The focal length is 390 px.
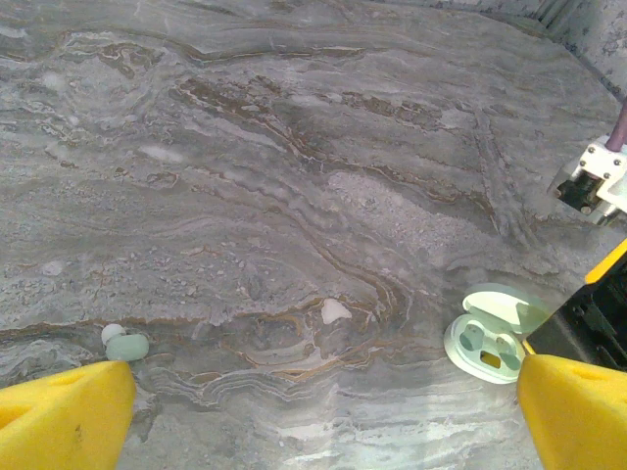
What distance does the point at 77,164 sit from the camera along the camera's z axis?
0.900 ft

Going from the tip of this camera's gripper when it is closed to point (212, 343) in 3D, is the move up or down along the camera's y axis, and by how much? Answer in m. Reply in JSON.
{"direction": "down", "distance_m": 0.031}

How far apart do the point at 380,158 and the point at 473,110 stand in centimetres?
17.4

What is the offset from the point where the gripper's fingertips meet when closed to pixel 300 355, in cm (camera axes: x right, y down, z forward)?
(-1.3, 4.2, 15.3)

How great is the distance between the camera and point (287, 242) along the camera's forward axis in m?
0.289

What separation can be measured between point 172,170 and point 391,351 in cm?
20.9

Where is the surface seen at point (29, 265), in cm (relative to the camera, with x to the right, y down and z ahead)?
(-17.4, 1.8, 22.9)

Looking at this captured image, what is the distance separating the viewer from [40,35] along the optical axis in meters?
0.331

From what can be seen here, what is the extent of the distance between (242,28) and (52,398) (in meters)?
0.433

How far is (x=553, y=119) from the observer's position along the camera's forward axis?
50.0 centimetres

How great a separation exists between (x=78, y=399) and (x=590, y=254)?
438 mm

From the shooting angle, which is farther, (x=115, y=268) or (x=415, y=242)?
(x=415, y=242)

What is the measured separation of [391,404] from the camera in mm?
245

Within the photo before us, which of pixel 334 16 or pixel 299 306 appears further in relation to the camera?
pixel 334 16

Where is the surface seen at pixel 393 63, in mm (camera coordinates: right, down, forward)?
(91, -210, 465)

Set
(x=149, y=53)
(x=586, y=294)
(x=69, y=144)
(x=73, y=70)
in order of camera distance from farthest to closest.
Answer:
1. (x=149, y=53)
2. (x=73, y=70)
3. (x=69, y=144)
4. (x=586, y=294)

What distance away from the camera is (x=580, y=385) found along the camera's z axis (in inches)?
2.85

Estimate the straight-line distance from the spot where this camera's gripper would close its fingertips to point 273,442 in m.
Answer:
0.150

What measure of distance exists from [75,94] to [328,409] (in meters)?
0.308

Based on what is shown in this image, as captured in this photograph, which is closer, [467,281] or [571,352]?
[571,352]

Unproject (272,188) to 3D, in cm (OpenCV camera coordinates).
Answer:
(-3.7, -3.8, 31.1)

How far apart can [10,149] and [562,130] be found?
0.584 m

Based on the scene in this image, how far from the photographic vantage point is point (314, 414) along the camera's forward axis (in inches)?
9.03

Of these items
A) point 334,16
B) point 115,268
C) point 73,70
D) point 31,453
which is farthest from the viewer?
point 334,16

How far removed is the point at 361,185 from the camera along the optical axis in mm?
341

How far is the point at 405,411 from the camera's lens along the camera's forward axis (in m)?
0.245

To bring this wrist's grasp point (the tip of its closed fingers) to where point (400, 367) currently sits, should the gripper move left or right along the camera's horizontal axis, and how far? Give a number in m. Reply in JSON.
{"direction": "right", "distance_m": 0.054}
